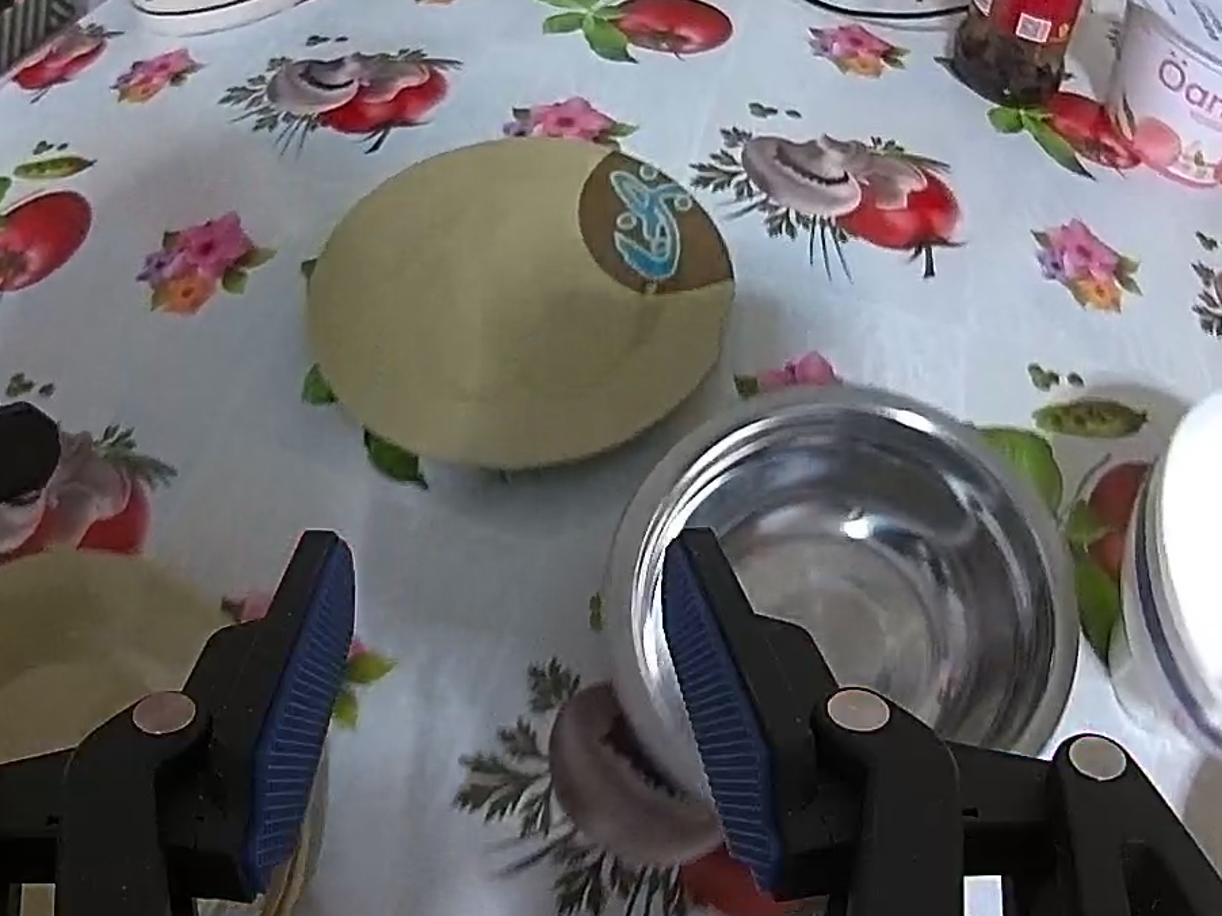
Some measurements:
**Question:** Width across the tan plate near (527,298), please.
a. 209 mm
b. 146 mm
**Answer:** b

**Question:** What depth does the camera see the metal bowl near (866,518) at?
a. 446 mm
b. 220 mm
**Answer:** b

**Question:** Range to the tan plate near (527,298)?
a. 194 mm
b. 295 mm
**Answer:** b

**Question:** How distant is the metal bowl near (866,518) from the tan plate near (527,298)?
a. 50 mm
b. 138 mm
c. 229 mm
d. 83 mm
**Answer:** b

